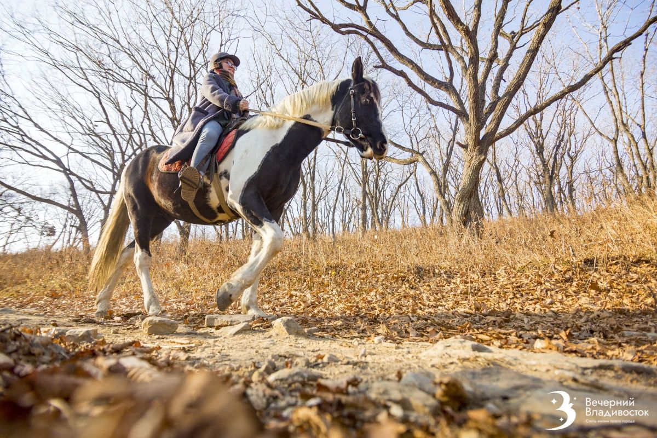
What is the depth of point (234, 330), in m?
3.203
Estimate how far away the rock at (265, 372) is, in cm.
162.0
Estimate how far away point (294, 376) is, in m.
1.494
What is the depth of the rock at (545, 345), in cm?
241.6
